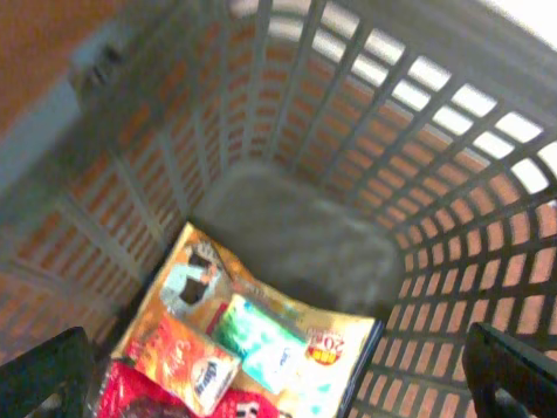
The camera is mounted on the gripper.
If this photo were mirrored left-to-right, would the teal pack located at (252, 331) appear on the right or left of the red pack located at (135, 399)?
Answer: left
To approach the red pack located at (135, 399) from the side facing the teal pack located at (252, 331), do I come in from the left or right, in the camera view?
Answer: right
